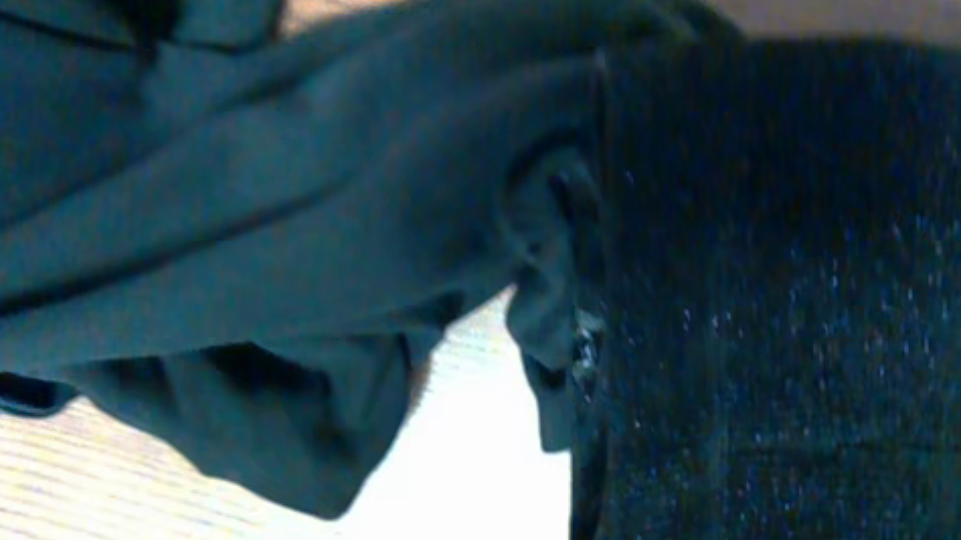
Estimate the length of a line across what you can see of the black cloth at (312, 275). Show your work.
Actual size ≈ 16.2 cm
Endpoints: (312, 31), (312, 512)
Apparent size = 512 - 31 = 481 px
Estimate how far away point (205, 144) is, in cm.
18.7
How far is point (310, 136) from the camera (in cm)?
19.1
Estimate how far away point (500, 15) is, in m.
0.21
